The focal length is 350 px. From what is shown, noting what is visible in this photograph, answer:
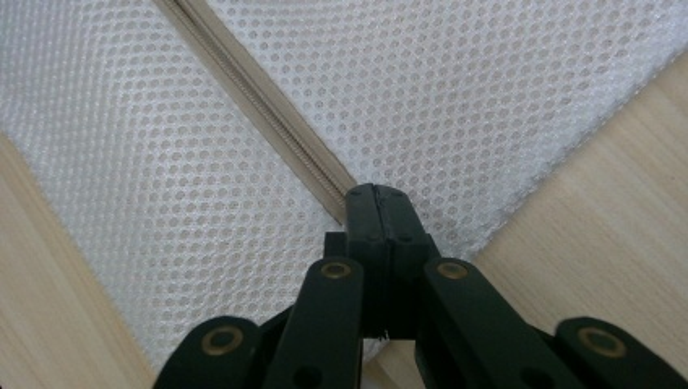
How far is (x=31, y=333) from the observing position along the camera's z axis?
0.419 feet

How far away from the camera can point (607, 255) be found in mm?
104

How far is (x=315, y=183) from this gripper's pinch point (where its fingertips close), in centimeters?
2.1

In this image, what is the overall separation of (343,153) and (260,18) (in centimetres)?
5.8

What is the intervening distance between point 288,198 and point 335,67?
4.7cm

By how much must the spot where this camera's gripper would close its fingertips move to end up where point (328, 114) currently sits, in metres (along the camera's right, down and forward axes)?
(-0.014, -0.033, 0.006)

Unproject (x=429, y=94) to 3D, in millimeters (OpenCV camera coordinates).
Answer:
(28, -32, 114)

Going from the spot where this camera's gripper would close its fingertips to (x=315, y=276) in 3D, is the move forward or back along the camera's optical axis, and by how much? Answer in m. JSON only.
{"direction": "back", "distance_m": 0.046}

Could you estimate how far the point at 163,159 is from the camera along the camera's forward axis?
4.95 inches

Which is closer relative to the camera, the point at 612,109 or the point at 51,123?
the point at 612,109

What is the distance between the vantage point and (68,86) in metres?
0.135

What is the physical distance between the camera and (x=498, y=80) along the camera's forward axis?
111mm

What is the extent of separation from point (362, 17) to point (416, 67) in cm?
2.6

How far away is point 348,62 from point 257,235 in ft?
0.216

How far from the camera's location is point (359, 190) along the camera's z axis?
0.304 ft

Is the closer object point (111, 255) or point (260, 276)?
point (260, 276)

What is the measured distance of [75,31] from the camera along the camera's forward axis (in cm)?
13.7

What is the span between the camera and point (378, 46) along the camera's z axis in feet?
0.388

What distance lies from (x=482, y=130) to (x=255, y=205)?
7.8 cm

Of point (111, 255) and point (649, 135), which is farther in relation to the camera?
point (111, 255)

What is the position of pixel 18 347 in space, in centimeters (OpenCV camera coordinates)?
(-11.8, 5.6, 12.8)

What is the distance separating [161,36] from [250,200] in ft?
0.238

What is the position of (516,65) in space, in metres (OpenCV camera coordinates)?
(0.055, -0.040, 0.110)

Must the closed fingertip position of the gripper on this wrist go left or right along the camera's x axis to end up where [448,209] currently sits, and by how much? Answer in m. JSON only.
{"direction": "right", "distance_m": 0.020}

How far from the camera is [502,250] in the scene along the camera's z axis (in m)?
0.108
